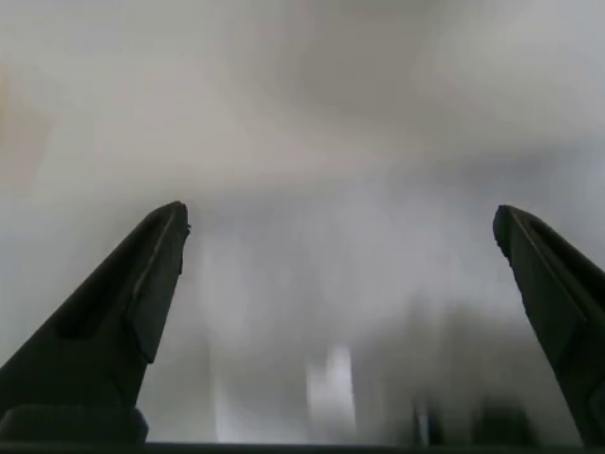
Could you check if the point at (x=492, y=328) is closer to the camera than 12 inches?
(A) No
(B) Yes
A

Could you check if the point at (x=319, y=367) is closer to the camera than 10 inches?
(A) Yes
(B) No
B

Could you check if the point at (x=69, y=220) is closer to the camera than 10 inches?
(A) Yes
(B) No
B

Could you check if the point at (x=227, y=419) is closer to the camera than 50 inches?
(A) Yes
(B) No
A

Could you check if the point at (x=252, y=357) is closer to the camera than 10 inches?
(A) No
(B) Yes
A

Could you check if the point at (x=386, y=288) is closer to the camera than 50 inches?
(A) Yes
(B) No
A

